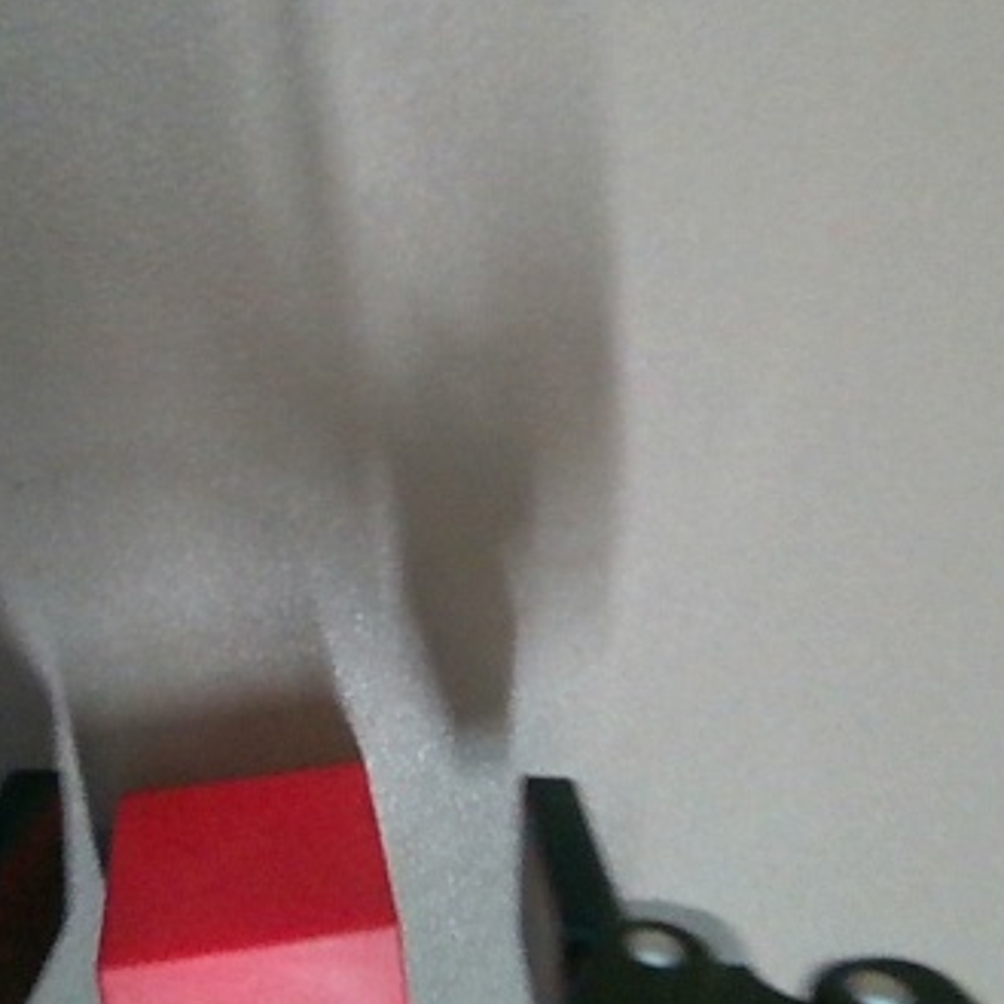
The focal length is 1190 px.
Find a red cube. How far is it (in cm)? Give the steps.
Pixel: (251, 956)
Edges: (103, 992), (400, 955)
Apparent size = √((400 - 103)² + (992 - 955)²) = 299 px
Real size ≈ 3.3 cm
Distance from the camera = focal length × real size / apparent size = 1190 × 3.3 / 299 = 13.1 cm
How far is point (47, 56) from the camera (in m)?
0.13
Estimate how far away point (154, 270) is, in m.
0.14
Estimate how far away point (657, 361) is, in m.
0.15
